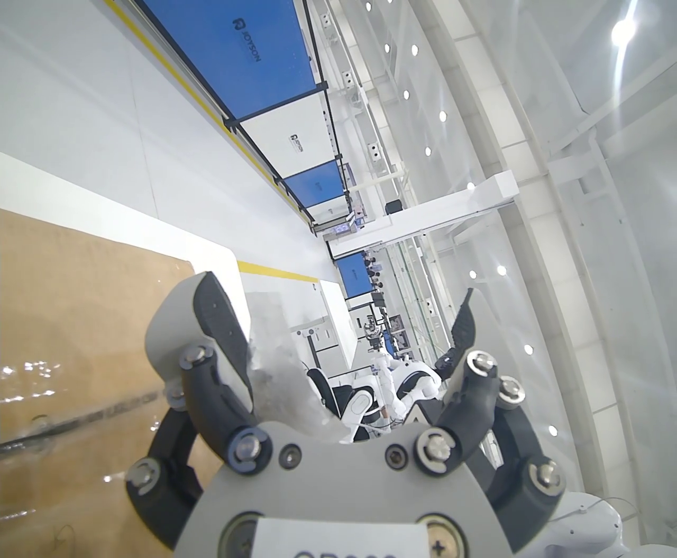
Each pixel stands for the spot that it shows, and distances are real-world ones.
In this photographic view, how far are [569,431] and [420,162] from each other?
282.38 inches

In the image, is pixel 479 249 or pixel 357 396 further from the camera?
pixel 479 249

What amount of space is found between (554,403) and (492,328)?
7393 mm

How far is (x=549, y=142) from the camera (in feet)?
13.715

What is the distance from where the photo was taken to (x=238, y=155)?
268.7cm

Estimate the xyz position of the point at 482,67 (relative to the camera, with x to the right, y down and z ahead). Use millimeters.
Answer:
(2658, -4092, 4568)

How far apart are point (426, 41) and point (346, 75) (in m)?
1.863

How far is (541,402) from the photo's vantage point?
5.454m

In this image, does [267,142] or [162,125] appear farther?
[267,142]

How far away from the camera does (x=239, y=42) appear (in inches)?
74.04

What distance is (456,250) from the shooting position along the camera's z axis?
7.058 meters

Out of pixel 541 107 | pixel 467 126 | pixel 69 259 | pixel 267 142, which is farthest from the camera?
pixel 467 126

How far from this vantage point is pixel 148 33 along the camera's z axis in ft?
5.230

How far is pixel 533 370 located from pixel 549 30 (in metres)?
6.378

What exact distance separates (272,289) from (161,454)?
262.9 centimetres

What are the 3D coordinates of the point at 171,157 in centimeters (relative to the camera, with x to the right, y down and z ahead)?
(-110.1, -77.9, 154.7)

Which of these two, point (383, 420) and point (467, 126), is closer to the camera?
point (383, 420)

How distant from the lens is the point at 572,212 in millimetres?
4083

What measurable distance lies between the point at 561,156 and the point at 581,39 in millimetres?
1717

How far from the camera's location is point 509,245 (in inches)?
214.63

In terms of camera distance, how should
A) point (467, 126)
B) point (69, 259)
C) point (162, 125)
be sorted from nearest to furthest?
point (69, 259)
point (162, 125)
point (467, 126)

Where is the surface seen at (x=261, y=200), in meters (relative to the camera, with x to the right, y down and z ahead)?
(-0.995, -0.964, 3.027)

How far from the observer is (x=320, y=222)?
19.674ft
